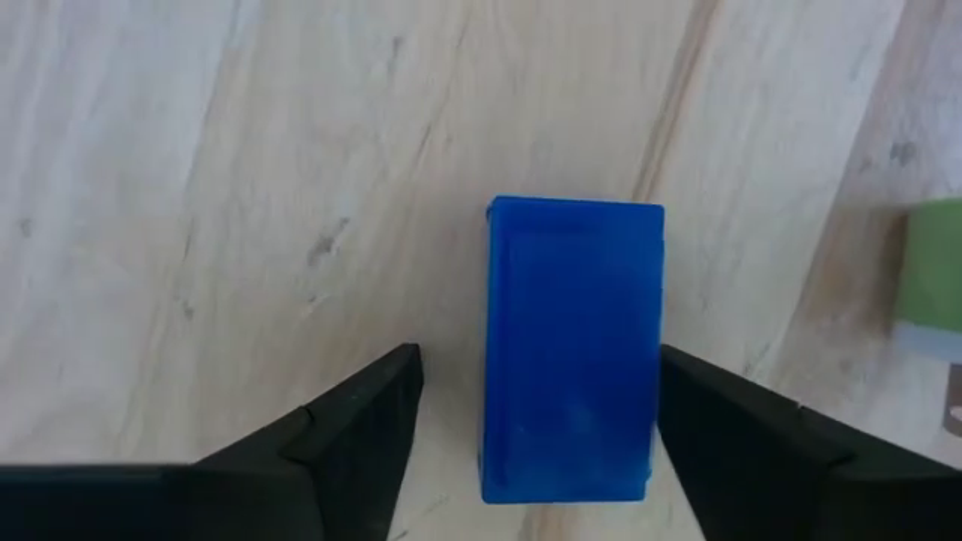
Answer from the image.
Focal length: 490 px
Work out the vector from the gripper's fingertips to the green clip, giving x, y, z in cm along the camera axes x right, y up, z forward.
(8.8, 1.8, -0.5)

